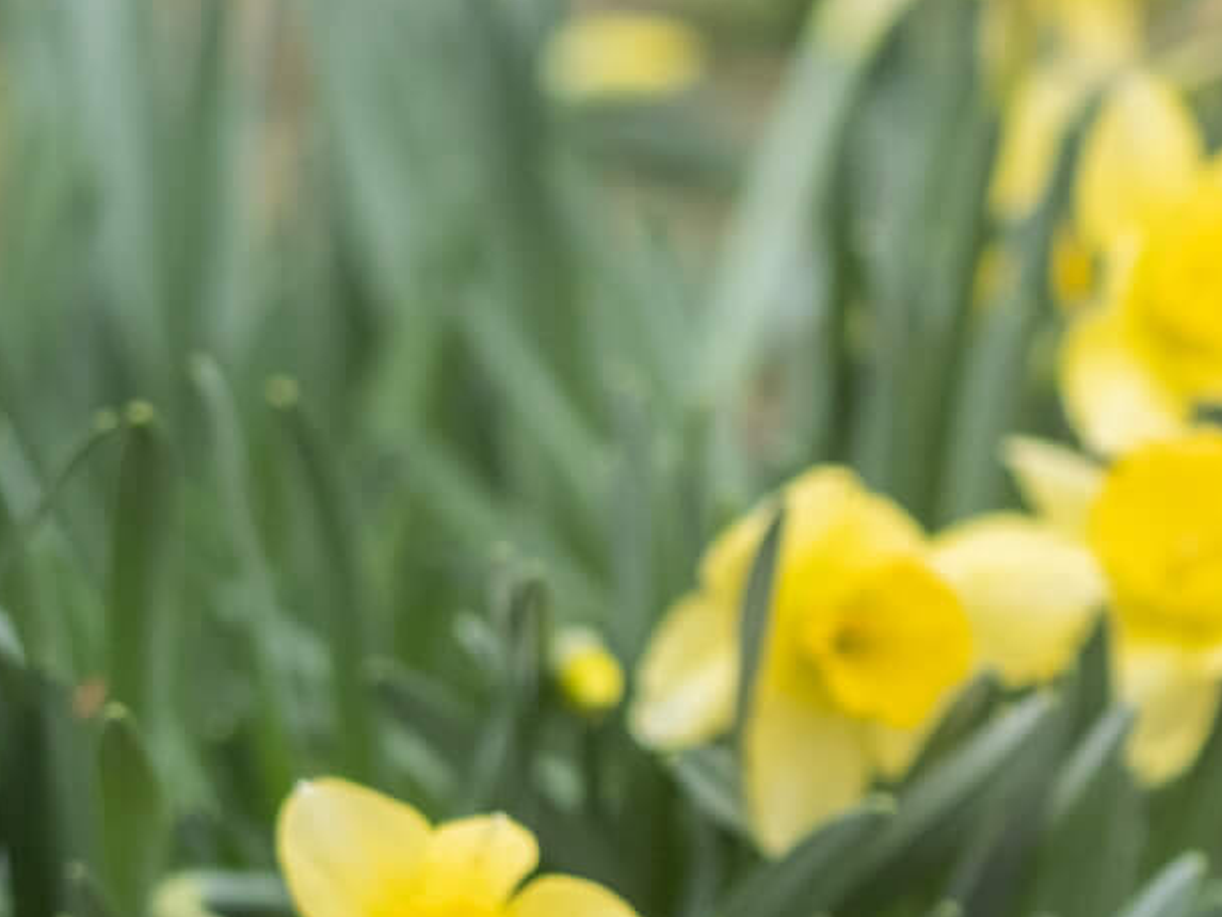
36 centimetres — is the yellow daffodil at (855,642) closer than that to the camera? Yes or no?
No.
